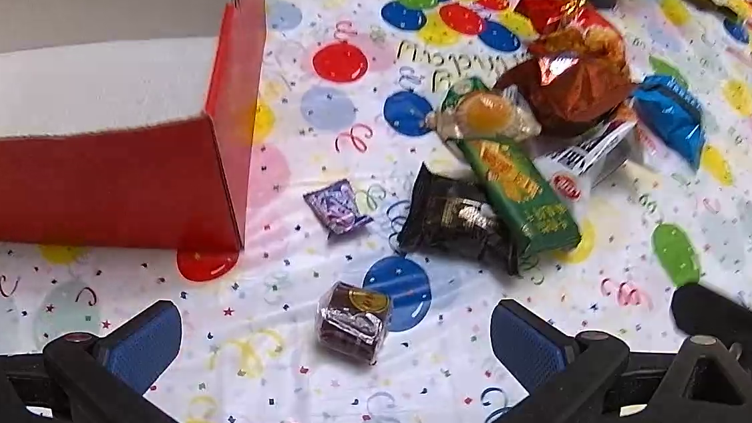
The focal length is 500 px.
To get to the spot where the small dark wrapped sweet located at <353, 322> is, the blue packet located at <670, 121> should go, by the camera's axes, 263 millimeters to the left, 116 millimeters down and 109 millimeters back.
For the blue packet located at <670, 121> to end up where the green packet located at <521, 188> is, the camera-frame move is 166 millimeters to the left, 53 millimeters down and 69 millimeters back.
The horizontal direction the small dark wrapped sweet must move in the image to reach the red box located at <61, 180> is left.
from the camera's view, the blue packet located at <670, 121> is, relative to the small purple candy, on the right.
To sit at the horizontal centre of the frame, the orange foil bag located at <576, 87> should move left.
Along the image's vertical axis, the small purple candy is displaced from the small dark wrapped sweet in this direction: up.
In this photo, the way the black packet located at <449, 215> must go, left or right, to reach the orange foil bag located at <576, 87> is right.
